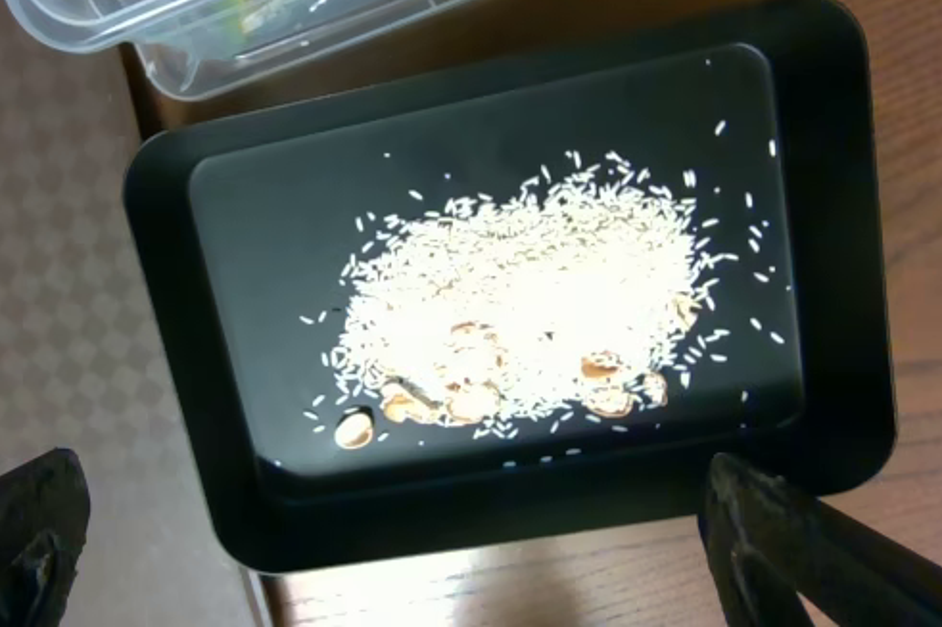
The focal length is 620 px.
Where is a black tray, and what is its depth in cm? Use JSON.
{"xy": [252, 185], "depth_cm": 27.0}
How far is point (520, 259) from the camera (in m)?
0.26
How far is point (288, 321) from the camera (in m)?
0.28
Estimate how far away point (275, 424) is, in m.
0.29
